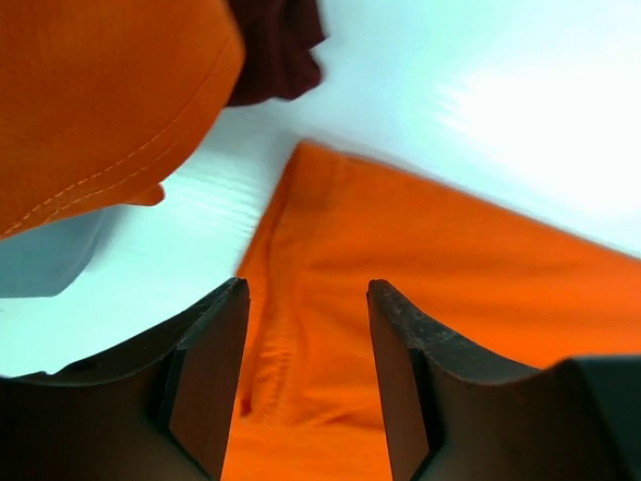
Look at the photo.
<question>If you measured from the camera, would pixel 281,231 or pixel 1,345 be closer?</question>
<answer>Pixel 281,231.</answer>
